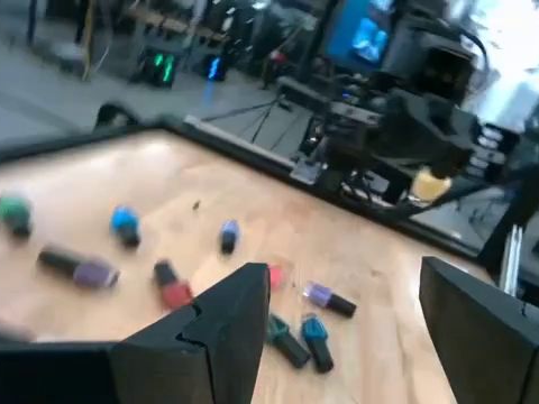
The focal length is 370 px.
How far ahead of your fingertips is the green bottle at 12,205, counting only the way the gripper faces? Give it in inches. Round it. The green bottle at 12,205: 8 inches.
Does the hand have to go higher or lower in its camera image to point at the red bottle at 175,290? Down in the wrist-cam view.
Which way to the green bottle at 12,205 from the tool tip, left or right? The green bottle at 12,205? left.
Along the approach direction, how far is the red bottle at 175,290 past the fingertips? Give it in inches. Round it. 7 inches ahead.
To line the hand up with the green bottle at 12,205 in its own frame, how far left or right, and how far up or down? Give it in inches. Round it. The gripper should go 11 inches left and 2 inches down.
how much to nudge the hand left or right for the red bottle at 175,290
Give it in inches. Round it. Best guess: 5 inches left.
